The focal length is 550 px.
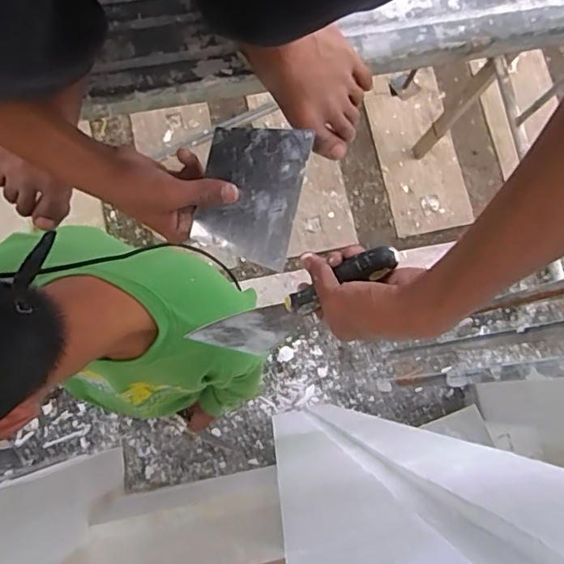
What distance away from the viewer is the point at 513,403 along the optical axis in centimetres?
193.4

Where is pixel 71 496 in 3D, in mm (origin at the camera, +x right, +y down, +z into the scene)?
(-587, 598, 1525)

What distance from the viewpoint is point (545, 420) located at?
1823 millimetres

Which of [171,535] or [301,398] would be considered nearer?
[171,535]

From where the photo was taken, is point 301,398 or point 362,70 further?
point 301,398

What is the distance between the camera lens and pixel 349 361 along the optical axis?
2138 mm

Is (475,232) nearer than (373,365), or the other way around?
(475,232)

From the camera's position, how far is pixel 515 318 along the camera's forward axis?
2209mm

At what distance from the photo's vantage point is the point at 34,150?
0.434 meters

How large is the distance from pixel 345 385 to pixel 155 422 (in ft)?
2.417

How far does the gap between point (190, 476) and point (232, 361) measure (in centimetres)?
146.4

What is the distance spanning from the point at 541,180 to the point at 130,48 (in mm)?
435

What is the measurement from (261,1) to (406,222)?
8.374 ft

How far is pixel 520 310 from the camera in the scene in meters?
2.221

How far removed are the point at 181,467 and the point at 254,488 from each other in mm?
485

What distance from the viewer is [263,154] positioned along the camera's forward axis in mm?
478

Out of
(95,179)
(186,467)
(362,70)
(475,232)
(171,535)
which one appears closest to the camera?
(475,232)

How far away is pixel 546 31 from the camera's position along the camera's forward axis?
0.610 metres

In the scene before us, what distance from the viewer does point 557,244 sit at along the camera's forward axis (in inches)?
10.83

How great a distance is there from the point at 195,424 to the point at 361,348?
1.007m

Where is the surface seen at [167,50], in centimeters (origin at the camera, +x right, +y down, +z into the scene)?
(-11.7, -23.5, 55.5)

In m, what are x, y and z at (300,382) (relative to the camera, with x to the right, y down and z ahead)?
(0.070, 0.385, 2.099)

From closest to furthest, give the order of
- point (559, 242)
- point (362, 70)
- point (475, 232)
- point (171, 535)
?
1. point (559, 242)
2. point (475, 232)
3. point (362, 70)
4. point (171, 535)
